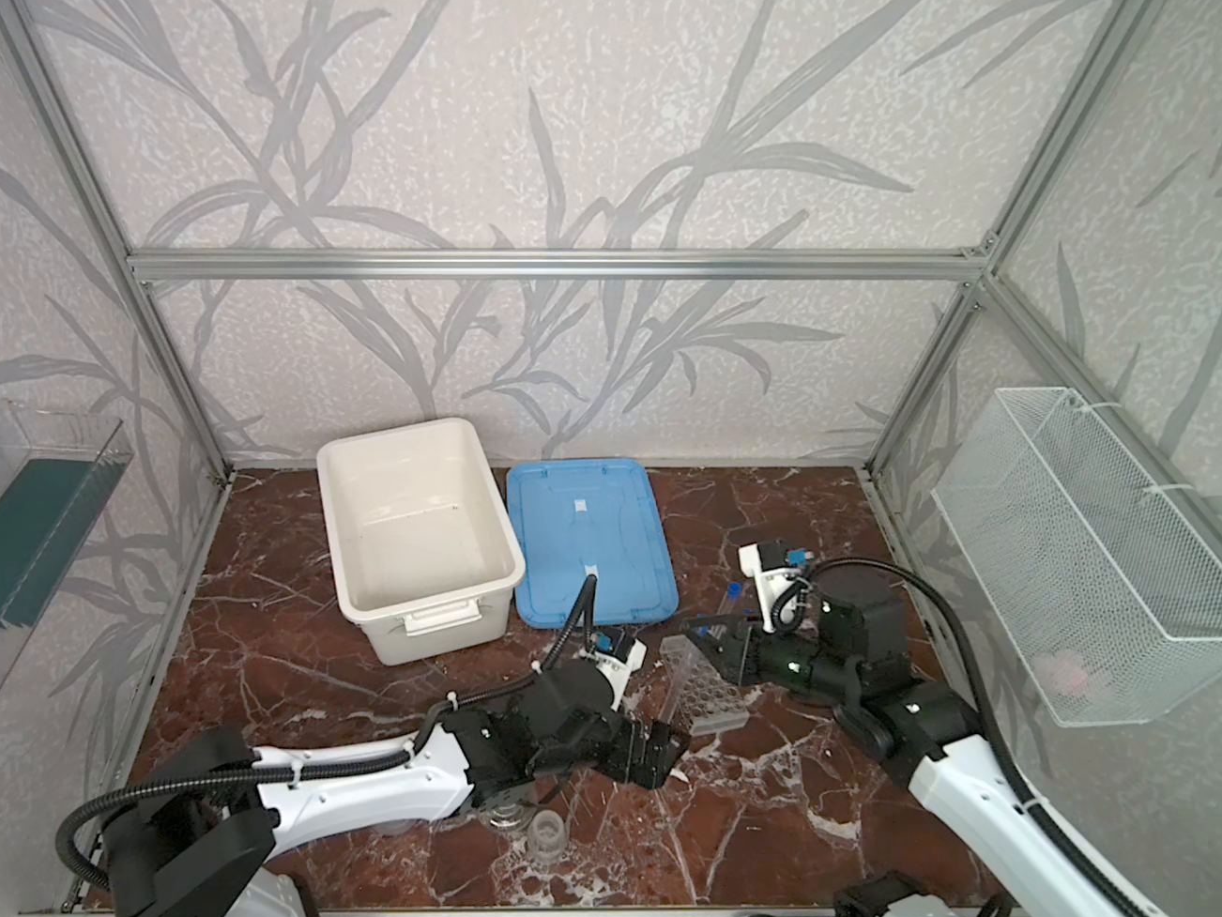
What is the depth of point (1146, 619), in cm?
61.2
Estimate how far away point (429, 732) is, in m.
0.574
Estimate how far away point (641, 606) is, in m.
1.049
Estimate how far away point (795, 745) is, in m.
0.914
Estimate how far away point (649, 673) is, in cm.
97.5
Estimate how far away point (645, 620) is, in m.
1.025
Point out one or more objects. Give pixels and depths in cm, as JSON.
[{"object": "small clear glass beaker", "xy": [547, 846], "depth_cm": 82.4}, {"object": "white wire mesh basket", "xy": [1111, 596], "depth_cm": 64.5}]
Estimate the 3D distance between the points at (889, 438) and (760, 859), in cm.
76.6
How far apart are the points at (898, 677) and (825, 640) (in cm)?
6.4
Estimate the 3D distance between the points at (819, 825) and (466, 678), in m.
0.486
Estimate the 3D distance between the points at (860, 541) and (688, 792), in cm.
54.0
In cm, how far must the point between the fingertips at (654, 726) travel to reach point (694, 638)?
11.5
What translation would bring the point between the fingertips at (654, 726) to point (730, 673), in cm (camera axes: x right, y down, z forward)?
5.4, -8.3, -10.5
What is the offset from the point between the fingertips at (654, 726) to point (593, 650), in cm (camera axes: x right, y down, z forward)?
-7.8, -10.0, -7.9
